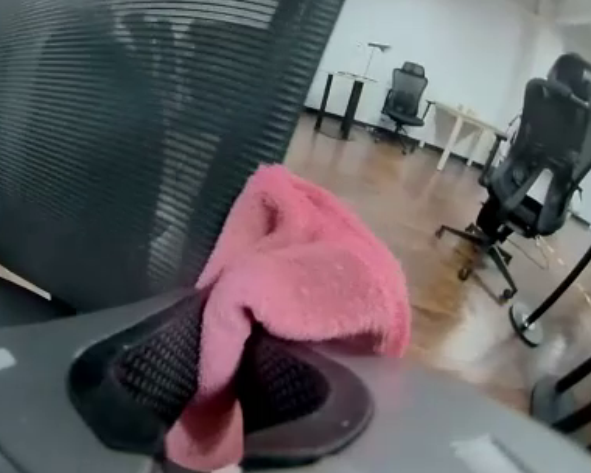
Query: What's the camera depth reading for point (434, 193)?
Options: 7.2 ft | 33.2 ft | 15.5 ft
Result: 7.2 ft
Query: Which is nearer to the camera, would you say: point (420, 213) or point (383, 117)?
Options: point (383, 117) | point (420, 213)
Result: point (420, 213)
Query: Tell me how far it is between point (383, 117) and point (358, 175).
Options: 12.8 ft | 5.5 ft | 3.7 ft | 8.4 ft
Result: 5.5 ft
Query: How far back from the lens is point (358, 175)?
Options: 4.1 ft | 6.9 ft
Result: 6.9 ft
